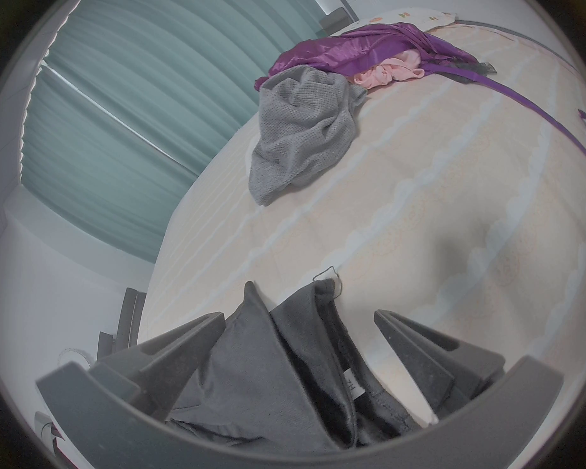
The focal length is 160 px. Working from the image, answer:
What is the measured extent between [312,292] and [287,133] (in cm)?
19.1

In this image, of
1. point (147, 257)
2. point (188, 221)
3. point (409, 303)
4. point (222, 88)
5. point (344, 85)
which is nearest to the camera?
point (409, 303)

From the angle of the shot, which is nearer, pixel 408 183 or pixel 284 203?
pixel 408 183

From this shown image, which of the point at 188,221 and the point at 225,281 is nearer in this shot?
the point at 225,281

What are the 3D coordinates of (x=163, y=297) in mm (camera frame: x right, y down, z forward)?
(-427, 206, 436)

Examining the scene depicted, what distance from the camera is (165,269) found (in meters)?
0.555

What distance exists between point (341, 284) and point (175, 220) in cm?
107.8

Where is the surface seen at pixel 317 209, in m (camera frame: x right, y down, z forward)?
(0.027, -0.027, 0.181)

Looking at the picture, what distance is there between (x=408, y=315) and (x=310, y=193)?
16.1 centimetres

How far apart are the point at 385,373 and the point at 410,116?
0.264m

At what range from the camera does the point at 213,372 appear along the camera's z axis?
161mm

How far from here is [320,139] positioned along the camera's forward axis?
0.169 m

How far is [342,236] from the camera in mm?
147

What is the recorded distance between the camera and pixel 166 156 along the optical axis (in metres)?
1.123

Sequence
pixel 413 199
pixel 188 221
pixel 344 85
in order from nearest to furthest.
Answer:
pixel 413 199, pixel 344 85, pixel 188 221

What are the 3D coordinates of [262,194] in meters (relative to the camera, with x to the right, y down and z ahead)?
(-0.042, -0.056, 0.222)

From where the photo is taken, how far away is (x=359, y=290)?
0.117m

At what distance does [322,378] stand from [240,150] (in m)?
0.622

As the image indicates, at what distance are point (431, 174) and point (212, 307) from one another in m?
0.319

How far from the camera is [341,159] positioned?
192 mm

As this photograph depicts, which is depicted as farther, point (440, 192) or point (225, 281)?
point (225, 281)

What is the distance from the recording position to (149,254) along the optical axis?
6.189 ft

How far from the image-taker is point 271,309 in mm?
160
